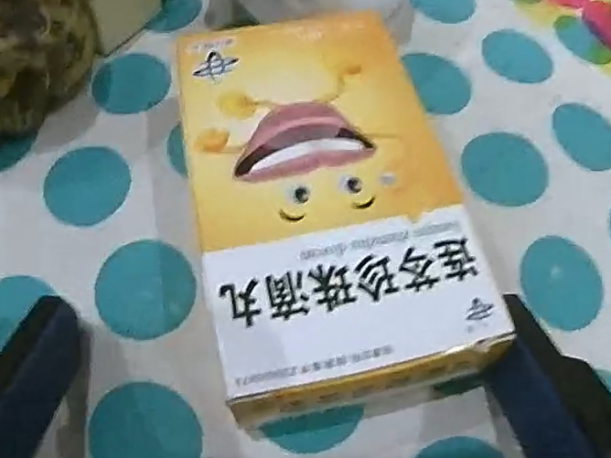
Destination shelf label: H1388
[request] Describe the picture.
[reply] A yellow and white box with Chinese text and a cartoon face lies upside down to the camera on a white cloth with teal dots, between two dark gripper fingers.
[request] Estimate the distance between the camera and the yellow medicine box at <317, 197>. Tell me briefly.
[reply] Close to 104mm.
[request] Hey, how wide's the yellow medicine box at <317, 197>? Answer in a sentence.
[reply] That'd be about 50mm.
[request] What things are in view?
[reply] Yellow and white box, polka-dot cloth, gripper fingers
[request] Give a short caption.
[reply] Cartoon-faced box on a dotted cloth
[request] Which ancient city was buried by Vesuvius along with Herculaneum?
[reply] Pompeii
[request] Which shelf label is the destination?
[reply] H1388
